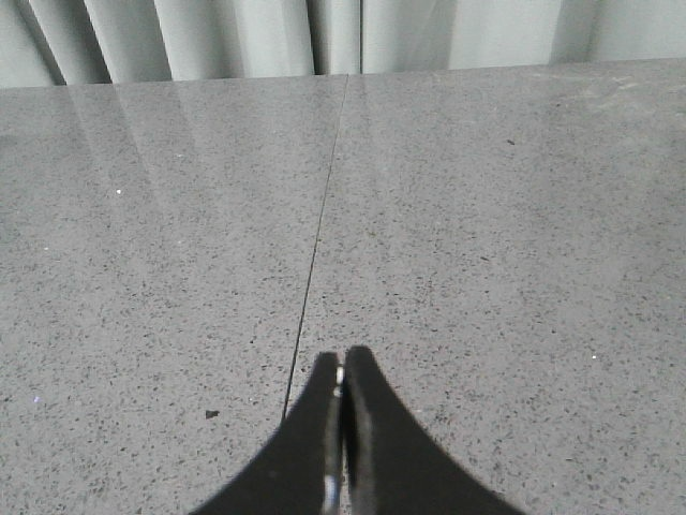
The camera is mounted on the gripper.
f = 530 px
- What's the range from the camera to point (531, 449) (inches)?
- ~10.4 inches.
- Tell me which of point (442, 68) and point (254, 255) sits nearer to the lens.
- Point (254, 255).
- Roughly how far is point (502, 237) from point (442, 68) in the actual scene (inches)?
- ~14.0 inches.
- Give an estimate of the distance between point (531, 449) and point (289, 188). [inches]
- ~11.5 inches.
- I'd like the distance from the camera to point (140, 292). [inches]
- ~14.8 inches.
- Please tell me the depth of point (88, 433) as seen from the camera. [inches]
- ~11.4 inches.
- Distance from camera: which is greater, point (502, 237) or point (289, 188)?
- Point (289, 188).
